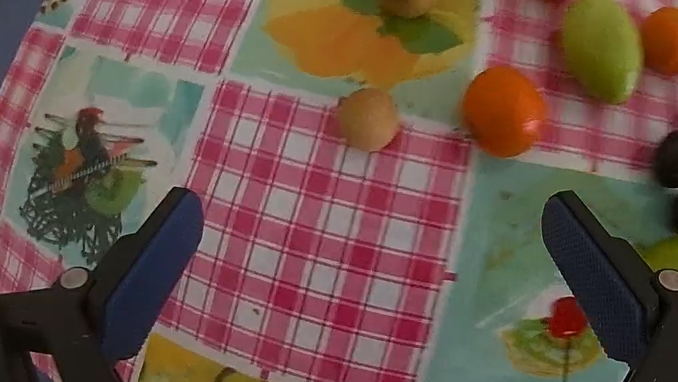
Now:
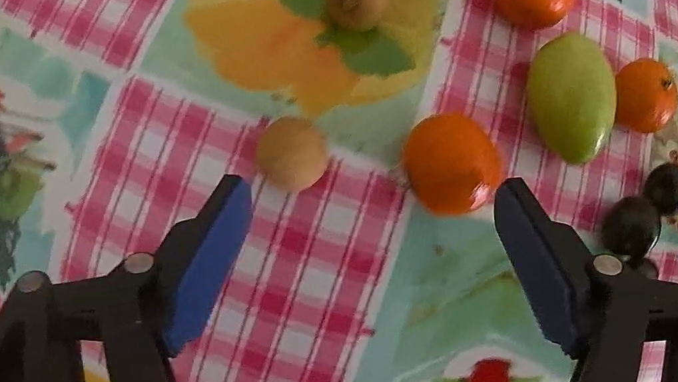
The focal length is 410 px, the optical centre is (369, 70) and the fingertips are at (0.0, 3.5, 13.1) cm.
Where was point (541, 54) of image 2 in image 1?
[567, 13]
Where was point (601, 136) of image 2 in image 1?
[630, 73]
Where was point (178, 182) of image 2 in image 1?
[272, 159]
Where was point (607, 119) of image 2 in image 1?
[633, 57]
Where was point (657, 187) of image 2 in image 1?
out of view
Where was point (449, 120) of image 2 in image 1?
[498, 79]
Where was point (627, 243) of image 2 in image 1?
[675, 173]
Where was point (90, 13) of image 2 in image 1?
[178, 35]
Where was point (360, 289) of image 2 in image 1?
[439, 237]
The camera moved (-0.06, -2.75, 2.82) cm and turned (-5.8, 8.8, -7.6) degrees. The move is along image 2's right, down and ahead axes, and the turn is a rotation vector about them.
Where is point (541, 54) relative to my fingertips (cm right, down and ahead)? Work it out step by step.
Same point in image 1: (567, 13)
Lens distortion: large, but it mostly cancels out here
Without the rotation = (567, 13) rotated by (5.8, -8.8, 7.6) degrees = (505, -4)
Shift in y = -4 − 54 = -58 px
Pixels from centre = -4 − 70 = -74 px
Depth = (focal length × move down − pixels from centre × move ahead) / shift = (410 × (-2.75) − (-74) × 2.82) / (-58) = (-1127.5 − (-208.68)) / (-58) = -918.82 / (-58) = 15.8 cm
Right of the camera ≈ 7.2 cm
Down from the camera ≈ -0.7 cm
From the fingertips = (right, down, depth) − fingertips = (7.2, -0.7, 15.8) − (0.0, 3.5, 13.1) = (7.2, -4.2, 2.7) cm
Is that point where the fingertips would close? no
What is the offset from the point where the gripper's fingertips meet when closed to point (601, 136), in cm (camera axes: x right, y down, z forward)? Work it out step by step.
Same point in image 1: (630, 73)
Lens distortion: large, but it mostly cancels out here
Without the rotation = (630, 73) rotated by (5.8, -8.8, 7.6) degrees = (549, 61)
Shift in y = 61 − 136 = -75 px
Pixels from centre = 61 − 70 = -9 px
Depth = (focal length × move down − pixels from centre × move ahead) / shift = (410 × (-2.75) − (-9) × 2.82) / (-75) = (-1127.5 − (-25.38)) / (-75) = -1102.12 / (-75) = 14.7 cm
Right of the camera ≈ 9.5 cm
Down from the camera ≈ 2.7 cm
From the fingertips = (right, down, depth) − fingertips = (9.5, 2.7, 14.7) − (0.0, 3.5, 13.1) = (9.5, -0.8, 1.6) cm
Is that point where the fingertips would close? no
